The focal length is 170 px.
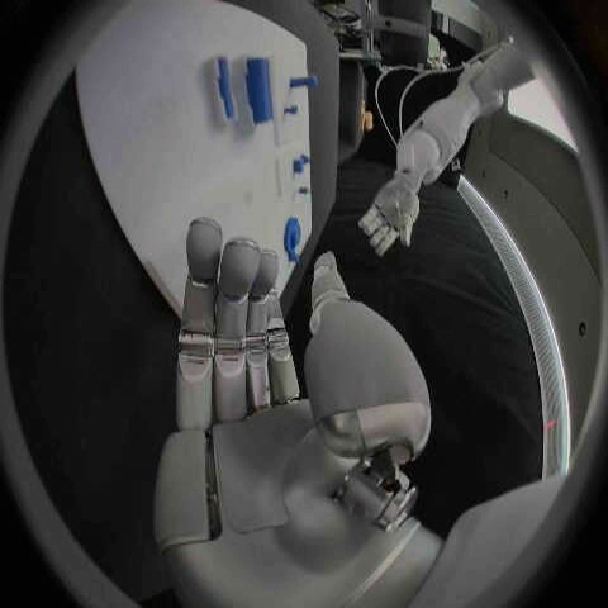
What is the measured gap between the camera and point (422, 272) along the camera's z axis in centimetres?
99.8

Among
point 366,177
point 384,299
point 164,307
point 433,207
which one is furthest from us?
point 366,177

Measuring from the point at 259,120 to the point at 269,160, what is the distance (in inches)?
2.88

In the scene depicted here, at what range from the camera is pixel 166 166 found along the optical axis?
0.297ft

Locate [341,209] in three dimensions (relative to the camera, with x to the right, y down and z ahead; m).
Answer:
(0.404, -0.707, 1.482)

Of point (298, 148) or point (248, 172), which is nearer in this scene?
point (248, 172)

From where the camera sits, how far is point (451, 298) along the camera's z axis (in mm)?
871

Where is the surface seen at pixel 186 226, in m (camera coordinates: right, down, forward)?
(-0.100, -0.055, 0.127)

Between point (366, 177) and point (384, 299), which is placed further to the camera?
point (366, 177)

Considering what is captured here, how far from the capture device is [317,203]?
0.51 metres

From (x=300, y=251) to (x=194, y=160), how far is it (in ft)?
1.12

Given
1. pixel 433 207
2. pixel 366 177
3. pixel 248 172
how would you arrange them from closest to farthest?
pixel 248 172 < pixel 433 207 < pixel 366 177

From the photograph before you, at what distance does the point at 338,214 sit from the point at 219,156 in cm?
146.1

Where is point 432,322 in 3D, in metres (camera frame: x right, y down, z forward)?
(0.777, 0.089, 0.803)

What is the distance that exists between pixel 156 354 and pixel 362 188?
88.08 inches

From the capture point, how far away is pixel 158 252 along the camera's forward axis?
0.11 meters

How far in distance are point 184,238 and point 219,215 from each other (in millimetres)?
44

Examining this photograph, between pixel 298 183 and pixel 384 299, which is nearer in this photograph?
pixel 298 183

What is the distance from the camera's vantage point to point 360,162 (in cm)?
233.9

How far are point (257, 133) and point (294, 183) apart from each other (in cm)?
14.1

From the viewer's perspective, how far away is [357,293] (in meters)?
0.95

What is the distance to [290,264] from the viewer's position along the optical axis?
38.9cm

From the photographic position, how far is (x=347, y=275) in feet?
3.37
